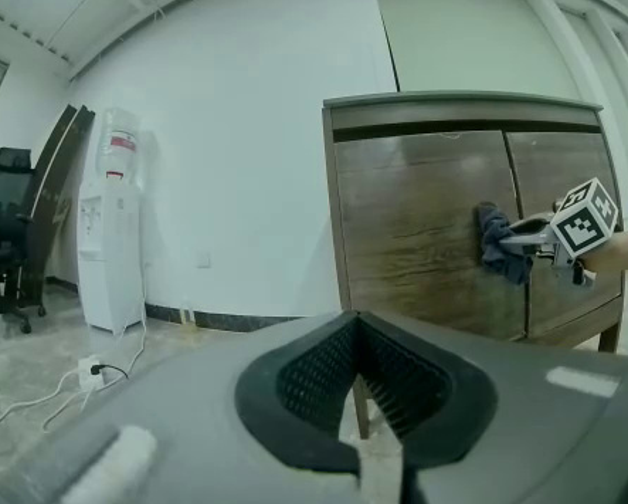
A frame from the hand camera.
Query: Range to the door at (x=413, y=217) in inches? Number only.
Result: 13.7
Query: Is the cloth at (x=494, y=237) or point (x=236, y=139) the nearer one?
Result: cloth at (x=494, y=237)
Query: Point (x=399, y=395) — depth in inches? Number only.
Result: 3.2
